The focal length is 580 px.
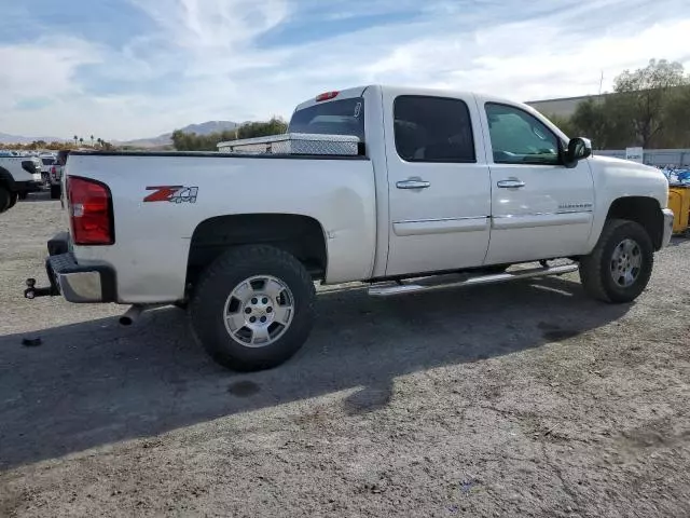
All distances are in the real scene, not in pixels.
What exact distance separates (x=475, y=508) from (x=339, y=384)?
1.54 meters

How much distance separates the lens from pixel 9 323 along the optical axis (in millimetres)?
5395

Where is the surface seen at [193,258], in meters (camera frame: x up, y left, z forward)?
(0.00, 1.10, 4.25)

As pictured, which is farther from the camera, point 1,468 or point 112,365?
point 112,365

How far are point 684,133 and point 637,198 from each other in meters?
48.7

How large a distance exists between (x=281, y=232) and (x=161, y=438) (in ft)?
5.76

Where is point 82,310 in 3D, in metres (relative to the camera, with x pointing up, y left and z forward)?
(-0.51, 2.62, 5.82)

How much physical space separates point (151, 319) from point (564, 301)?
4173mm

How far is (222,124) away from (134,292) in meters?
6.29

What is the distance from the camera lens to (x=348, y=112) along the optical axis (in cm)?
481

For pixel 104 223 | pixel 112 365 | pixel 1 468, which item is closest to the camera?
pixel 1 468

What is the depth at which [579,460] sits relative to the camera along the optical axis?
3.02m

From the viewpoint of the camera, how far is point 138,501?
2.68m

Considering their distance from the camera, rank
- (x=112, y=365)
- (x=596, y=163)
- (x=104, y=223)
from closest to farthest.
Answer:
(x=104, y=223), (x=112, y=365), (x=596, y=163)

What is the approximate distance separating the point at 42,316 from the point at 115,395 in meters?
2.29

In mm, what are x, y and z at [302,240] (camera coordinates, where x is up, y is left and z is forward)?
(149, 337, 4617)

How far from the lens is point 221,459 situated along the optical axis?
304 cm

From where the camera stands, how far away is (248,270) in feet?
13.1

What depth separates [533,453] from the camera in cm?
308

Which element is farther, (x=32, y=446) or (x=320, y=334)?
(x=320, y=334)

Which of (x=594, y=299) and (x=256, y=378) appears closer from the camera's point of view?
(x=256, y=378)

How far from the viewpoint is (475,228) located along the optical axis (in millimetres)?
4895

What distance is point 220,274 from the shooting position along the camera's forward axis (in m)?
3.93
